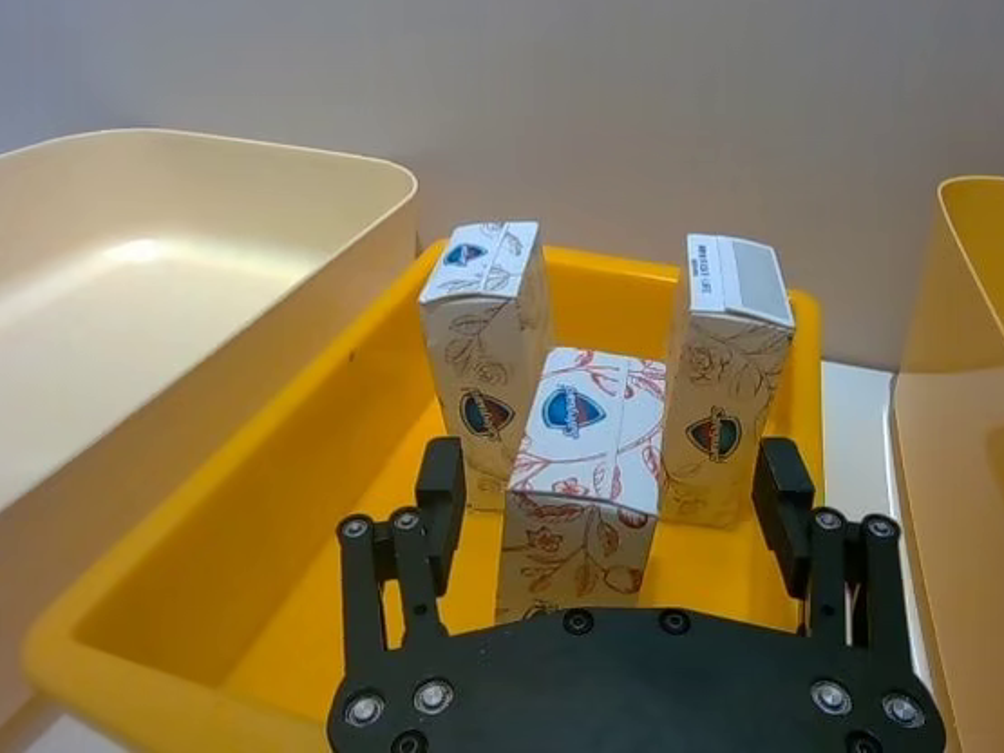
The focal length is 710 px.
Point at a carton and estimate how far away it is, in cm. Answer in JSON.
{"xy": [583, 504], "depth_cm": 15.9}
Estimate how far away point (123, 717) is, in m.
0.146
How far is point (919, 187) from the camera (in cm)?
34.2
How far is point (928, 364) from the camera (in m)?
0.285
